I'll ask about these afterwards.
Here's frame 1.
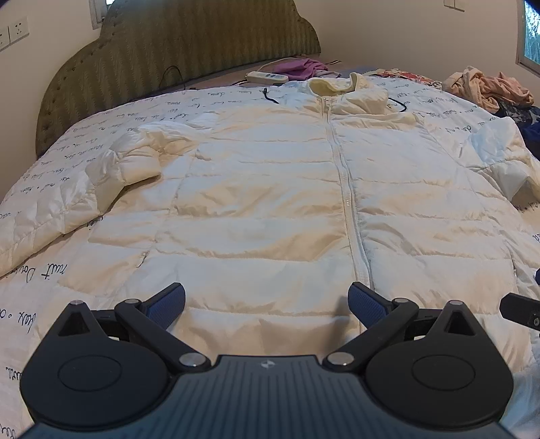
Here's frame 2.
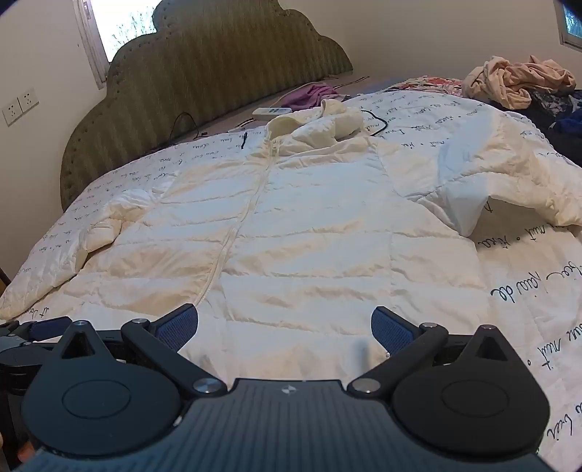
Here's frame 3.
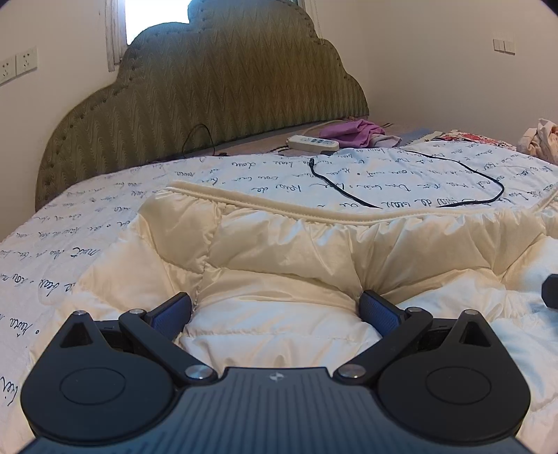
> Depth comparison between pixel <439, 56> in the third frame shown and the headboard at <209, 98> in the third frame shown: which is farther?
pixel <439, 56> in the third frame shown
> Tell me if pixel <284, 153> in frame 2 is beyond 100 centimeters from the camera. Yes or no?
No
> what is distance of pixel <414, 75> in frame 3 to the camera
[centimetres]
147.5
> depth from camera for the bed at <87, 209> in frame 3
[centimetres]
39.4
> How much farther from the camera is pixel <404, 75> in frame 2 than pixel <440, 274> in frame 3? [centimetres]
147.4
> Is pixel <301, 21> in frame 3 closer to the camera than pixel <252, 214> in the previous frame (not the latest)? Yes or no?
No
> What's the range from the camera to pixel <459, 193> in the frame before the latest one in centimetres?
22.5
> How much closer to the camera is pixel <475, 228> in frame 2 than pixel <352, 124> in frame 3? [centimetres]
60.2
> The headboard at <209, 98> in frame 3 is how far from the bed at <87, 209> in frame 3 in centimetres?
73.1
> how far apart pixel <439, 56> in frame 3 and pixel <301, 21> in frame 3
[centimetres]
103.5
